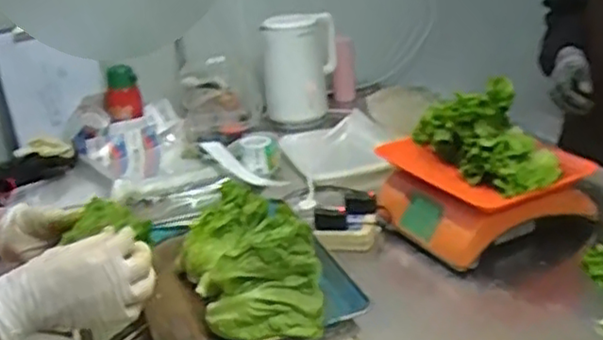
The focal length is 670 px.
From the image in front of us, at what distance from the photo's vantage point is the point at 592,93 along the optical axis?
3.752ft

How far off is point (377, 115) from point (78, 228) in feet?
3.04

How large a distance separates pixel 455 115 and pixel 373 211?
0.20m

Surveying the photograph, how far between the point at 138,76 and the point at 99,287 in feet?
2.81

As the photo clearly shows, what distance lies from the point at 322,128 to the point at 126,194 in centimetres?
45.7

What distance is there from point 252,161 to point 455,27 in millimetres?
810

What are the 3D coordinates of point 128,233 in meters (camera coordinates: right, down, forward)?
(-0.161, 0.059, 0.626)

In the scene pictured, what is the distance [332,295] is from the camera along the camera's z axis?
2.448 ft

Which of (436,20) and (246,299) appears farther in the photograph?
(436,20)

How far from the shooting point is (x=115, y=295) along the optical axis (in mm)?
577

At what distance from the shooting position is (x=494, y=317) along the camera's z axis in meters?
0.88

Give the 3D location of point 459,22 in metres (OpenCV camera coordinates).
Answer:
(0.427, -0.400, 1.814)

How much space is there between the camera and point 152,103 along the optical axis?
144.9cm

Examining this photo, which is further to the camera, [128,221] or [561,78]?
[561,78]

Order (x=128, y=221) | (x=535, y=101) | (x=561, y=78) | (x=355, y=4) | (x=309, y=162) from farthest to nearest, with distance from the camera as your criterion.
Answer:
(x=535, y=101), (x=355, y=4), (x=309, y=162), (x=561, y=78), (x=128, y=221)

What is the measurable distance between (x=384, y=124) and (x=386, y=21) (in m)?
0.37

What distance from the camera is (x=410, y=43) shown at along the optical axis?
1.78 meters

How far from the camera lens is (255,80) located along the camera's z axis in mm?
1528

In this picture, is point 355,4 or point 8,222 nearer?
point 8,222

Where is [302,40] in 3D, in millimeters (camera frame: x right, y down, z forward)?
(2, -287, 1486)

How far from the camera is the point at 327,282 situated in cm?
74.9

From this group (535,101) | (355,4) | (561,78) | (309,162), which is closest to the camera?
(561,78)

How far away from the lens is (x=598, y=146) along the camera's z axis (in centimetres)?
117.5
